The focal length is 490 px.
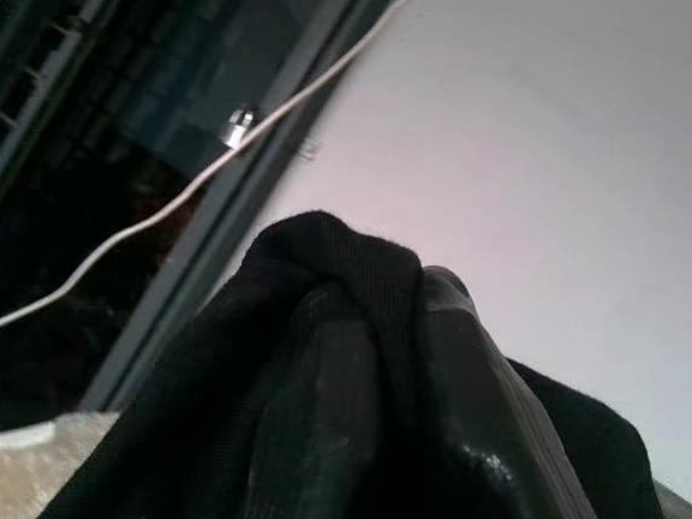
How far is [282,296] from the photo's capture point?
0.089 metres

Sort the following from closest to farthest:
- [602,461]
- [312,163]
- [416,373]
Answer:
[416,373] → [602,461] → [312,163]

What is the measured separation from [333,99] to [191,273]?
330 millimetres

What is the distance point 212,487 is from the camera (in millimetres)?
85

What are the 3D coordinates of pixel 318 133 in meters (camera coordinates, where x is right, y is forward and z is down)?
(-0.039, 0.700, -0.181)

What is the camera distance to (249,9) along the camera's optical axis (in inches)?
33.54

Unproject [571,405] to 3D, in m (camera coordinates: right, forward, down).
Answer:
(0.045, 0.097, 0.029)

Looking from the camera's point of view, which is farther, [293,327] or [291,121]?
[291,121]

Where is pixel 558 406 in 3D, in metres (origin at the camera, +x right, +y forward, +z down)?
(0.042, 0.096, 0.029)

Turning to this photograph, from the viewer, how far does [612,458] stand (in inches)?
3.75

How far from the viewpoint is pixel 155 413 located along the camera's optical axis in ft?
0.271

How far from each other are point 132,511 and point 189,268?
676mm

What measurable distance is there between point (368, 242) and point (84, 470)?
0.207 ft

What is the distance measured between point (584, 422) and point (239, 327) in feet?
0.229

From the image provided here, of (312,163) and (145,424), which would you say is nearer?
(145,424)

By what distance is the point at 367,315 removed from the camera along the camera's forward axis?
7.5 cm

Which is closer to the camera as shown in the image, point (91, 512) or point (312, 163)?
point (91, 512)

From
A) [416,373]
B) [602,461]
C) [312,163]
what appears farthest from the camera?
[312,163]

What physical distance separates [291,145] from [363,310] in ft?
2.174

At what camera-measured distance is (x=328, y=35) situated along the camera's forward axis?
0.703m

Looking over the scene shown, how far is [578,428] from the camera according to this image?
95 millimetres

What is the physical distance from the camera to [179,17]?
887mm
